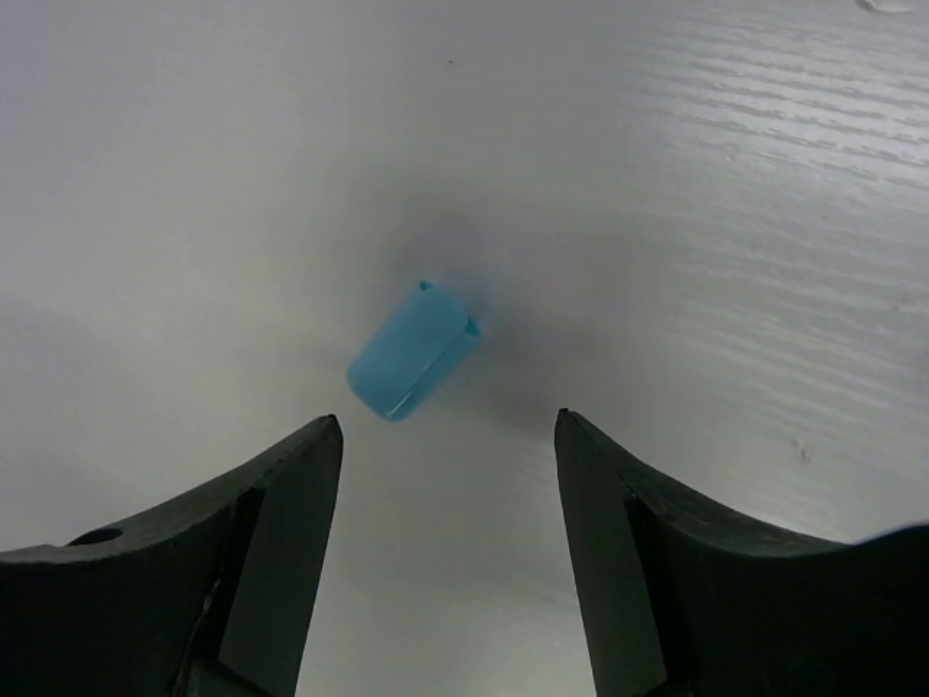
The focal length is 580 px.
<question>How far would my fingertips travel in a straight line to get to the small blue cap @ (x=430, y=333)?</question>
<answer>approx. 27 mm</answer>
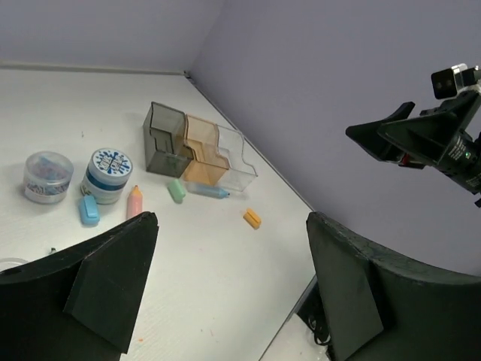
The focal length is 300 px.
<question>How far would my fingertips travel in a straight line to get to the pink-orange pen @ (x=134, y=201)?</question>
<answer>approx. 397 mm</answer>
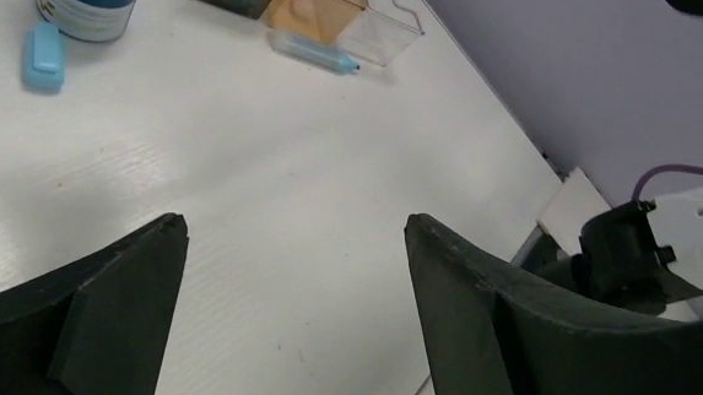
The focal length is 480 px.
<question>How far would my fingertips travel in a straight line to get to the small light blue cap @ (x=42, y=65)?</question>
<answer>approx. 242 mm</answer>
